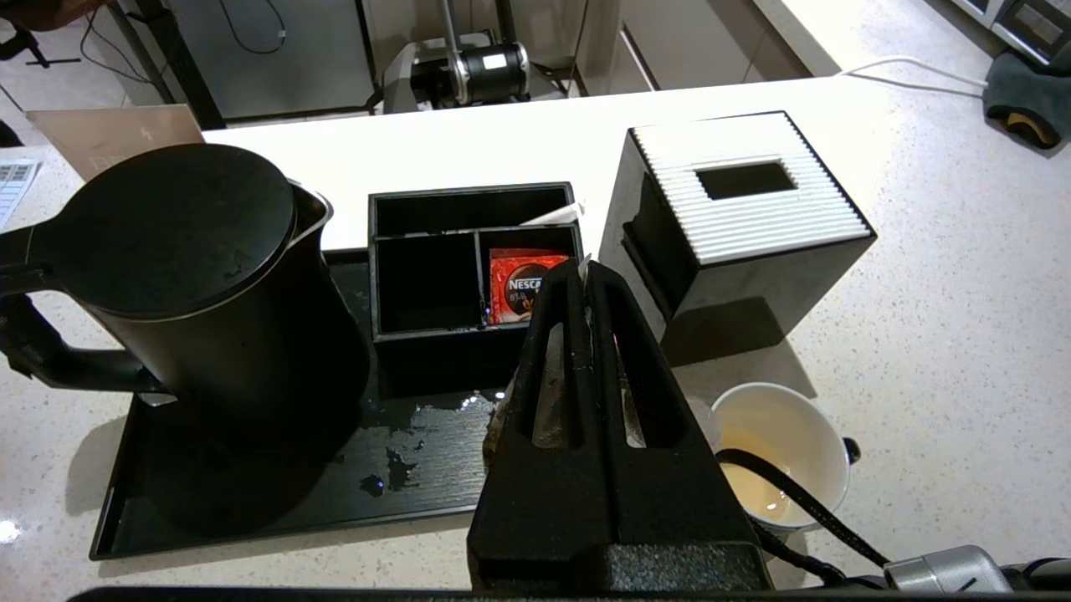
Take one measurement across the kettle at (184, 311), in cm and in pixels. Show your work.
Physical span ~ 15.3 cm
Edges: (184, 145), (184, 403)
Apparent span = 403 - 145 = 258 px
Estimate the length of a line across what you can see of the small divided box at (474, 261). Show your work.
Physical span ~ 15.9 cm
Edges: (470, 188), (482, 386)
Apparent span = sqrt((482 - 470)**2 + (386 - 188)**2) = 198 px
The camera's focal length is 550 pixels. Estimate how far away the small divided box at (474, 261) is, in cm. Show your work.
Distance = focal length * physical span / apparent span = 550 * 15.9 / 198 = 44.2 cm
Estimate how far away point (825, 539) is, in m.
0.396
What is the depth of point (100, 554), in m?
0.346
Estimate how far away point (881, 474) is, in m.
0.429
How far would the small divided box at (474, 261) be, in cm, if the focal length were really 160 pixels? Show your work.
Distance = focal length * physical span / apparent span = 160 * 15.9 / 198 = 12.8 cm
